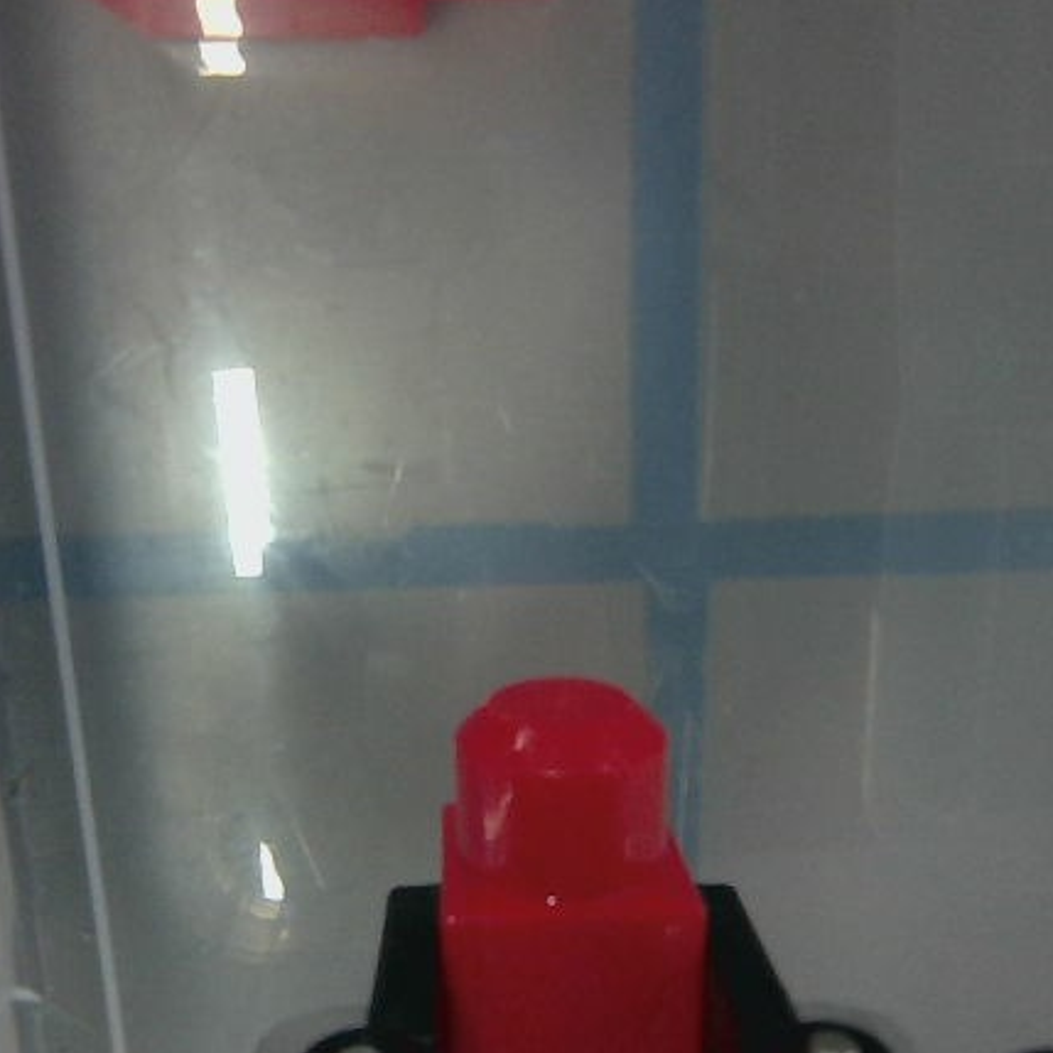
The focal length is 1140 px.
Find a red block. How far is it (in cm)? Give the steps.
Pixel: (573, 921)
Edges: (443, 905), (703, 905)
Span in the image = 703 - 443 = 260 px
Real span ≈ 3.0 cm
Distance from the camera = focal length · real span / span in the image = 1140 · 3.0 / 260 = 13.2 cm
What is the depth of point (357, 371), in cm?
16.8
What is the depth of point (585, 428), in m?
0.171
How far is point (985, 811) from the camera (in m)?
0.187
